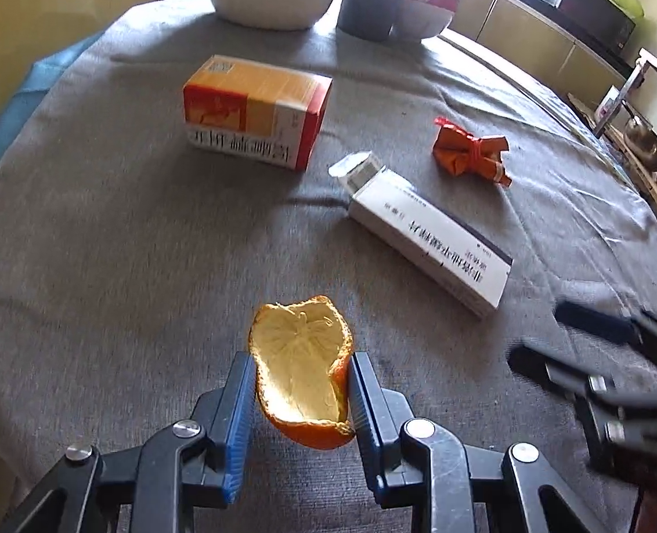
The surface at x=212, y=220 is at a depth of 18.1 cm.
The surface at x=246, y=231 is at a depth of 18.3 cm.
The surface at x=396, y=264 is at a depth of 19.8 cm.
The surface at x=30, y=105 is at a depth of 19.0 cm.
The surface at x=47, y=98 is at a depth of 19.7 cm.
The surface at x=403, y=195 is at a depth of 20.7 cm.
